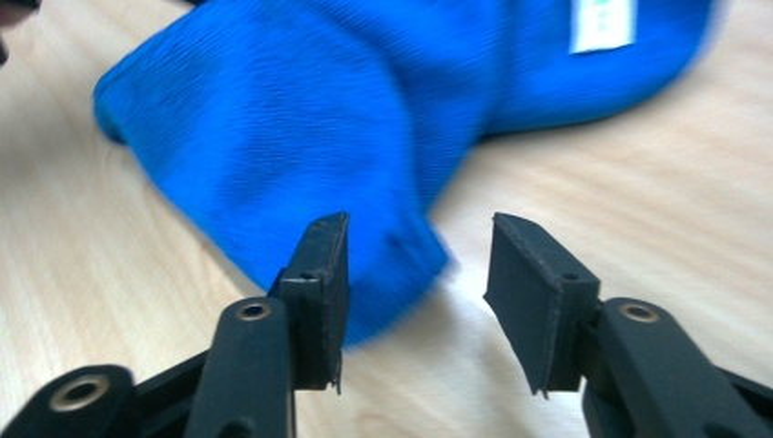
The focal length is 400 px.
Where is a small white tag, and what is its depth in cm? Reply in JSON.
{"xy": [602, 22], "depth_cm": 16.9}
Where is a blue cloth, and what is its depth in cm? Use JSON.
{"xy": [301, 117], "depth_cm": 15.4}
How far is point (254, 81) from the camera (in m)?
0.154
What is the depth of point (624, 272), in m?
0.133
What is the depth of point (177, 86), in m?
0.167
